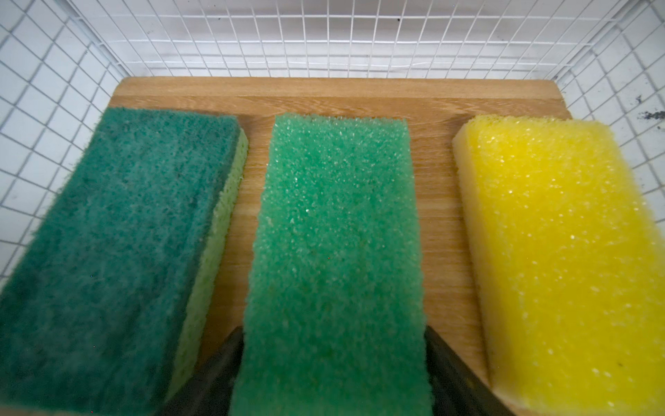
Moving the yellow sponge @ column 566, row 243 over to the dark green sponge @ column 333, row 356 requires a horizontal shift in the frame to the left.
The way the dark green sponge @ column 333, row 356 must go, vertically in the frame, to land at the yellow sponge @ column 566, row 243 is up.
